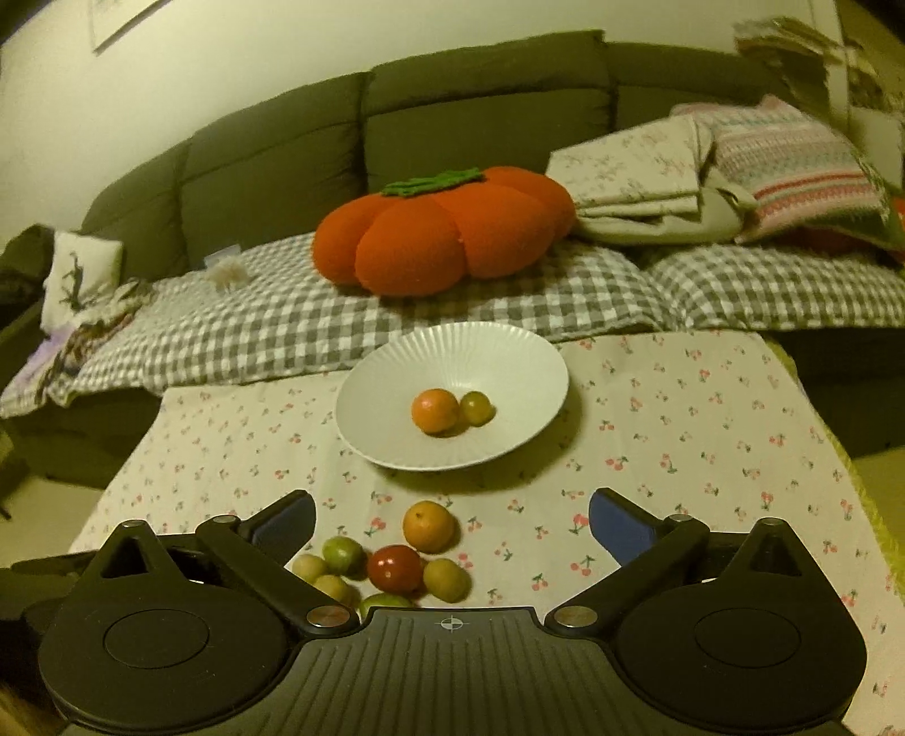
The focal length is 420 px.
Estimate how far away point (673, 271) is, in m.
0.517
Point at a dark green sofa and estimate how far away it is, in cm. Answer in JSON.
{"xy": [481, 114], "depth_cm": 78.5}
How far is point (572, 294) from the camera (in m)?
0.473
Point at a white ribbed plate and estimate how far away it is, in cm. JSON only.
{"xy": [509, 351], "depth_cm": 42.1}
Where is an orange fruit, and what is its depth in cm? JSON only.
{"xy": [434, 409], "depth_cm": 35.8}
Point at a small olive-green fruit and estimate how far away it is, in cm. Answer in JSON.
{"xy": [475, 408], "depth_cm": 37.0}
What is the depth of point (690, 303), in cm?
44.5
